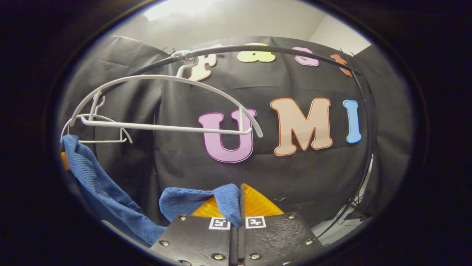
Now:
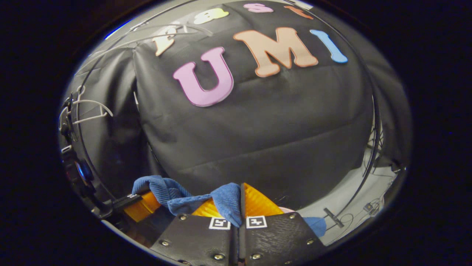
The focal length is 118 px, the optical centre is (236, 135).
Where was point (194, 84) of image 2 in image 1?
[216, 138]
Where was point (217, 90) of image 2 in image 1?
[235, 152]
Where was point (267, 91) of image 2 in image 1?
[277, 165]
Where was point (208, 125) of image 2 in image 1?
[217, 177]
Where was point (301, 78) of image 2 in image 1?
[310, 159]
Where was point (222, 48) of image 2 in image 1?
[254, 112]
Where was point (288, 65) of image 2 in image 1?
[304, 148]
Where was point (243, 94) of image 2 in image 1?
[256, 162]
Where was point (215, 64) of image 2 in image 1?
[242, 127]
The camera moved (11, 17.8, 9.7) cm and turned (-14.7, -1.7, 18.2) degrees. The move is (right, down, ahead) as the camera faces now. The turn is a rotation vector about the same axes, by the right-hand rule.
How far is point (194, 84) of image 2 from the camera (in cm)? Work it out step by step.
In image 1: (216, 138)
Lens distortion: too large to triangulate
Estimated depth ≈ 52.0 cm
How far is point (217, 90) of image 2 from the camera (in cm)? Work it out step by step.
In image 1: (235, 152)
Lens distortion: too large to triangulate
Estimated depth ≈ 51.5 cm
